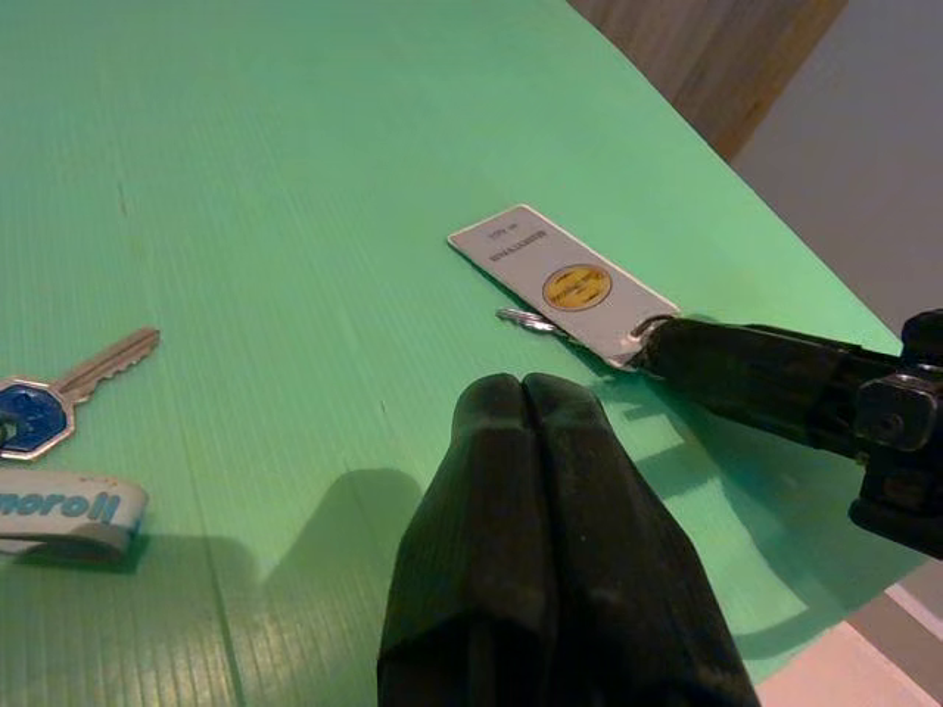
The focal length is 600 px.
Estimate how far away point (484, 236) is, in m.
0.232
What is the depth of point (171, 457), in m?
0.152
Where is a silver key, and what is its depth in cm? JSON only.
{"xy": [37, 411], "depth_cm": 14.5}
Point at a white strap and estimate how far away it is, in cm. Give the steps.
Position in the image: (56, 514)
Edges: (67, 557), (74, 474)
Span in the image = sqrt((74 - 67)**2 + (557 - 474)**2) = 83 px
Physical span ~ 1.8 cm
Depth = focal length * physical span / span in the image = 600 * 1.8 / 83 = 13.0 cm
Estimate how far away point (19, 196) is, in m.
0.186
